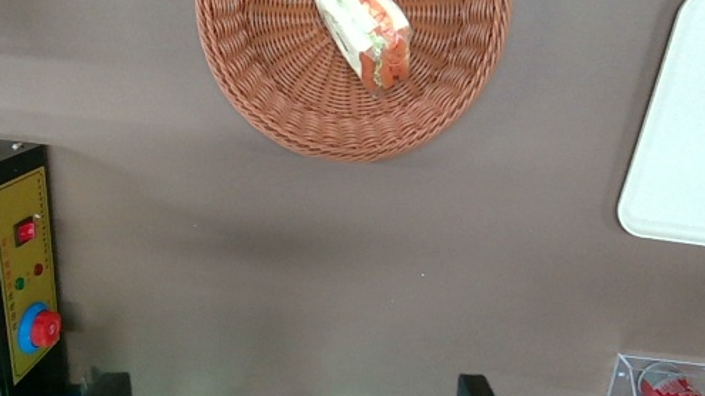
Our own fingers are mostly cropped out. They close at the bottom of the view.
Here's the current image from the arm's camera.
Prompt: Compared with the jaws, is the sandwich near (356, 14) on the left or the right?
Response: right

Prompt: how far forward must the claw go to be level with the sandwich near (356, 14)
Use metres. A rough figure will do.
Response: 0.33

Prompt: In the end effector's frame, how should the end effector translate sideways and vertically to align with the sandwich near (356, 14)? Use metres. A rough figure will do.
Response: right by 0.03, then up by 0.16

